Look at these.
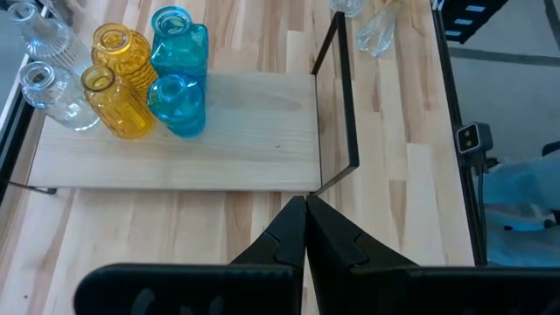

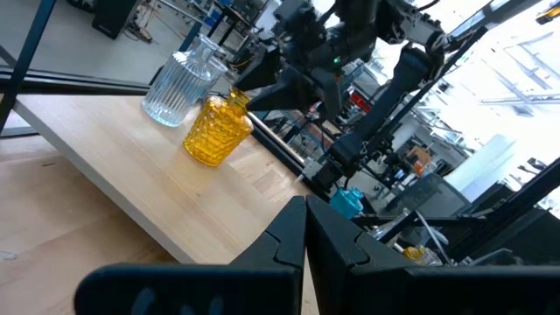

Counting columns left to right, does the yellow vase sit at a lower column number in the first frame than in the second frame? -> yes
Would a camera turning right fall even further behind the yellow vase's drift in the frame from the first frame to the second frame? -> no
